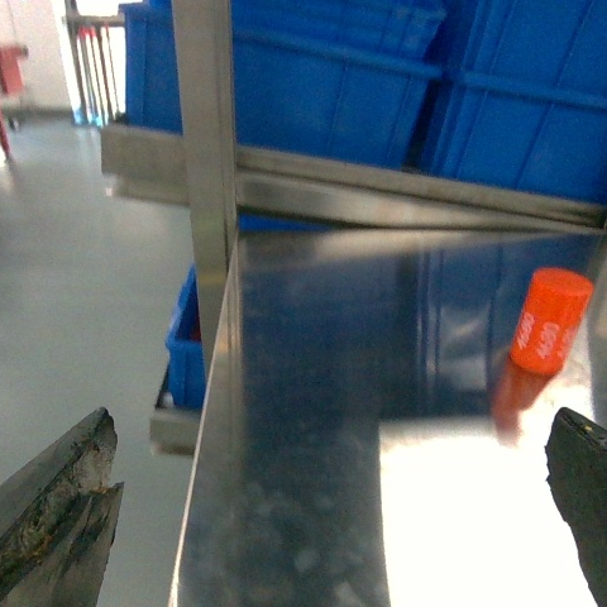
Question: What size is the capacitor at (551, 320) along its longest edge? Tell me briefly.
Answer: Around 0.093 meters long.

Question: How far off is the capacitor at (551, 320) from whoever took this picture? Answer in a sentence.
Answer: The camera is 0.425 meters from the capacitor at (551, 320).

